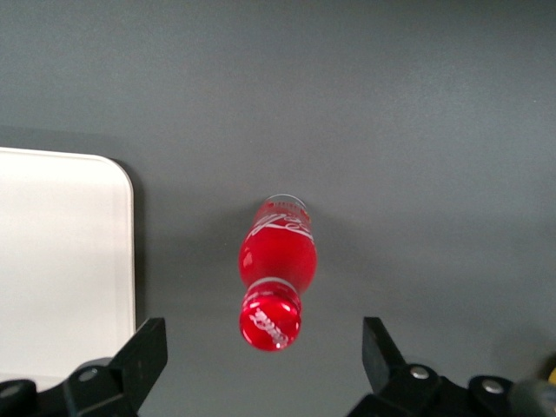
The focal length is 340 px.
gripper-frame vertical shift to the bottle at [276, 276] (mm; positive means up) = 15
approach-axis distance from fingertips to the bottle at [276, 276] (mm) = 22
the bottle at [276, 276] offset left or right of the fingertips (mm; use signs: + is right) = 7
